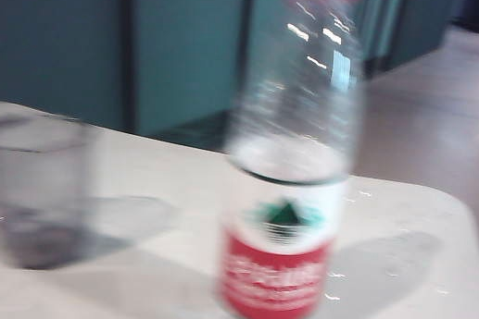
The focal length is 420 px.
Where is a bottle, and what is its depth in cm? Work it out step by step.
Position in the image: (294, 130)
Opposite edges: (229, 132), (352, 158)
Apparent size = √((352 - 229)² + (158 - 132)²) = 126 px
Actual size ≈ 6.3 cm
Depth = focal length · actual size / apparent size = 420 · 6.3 / 126 = 21.0 cm
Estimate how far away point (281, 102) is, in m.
0.19
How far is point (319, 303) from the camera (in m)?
0.31
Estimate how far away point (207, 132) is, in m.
2.78
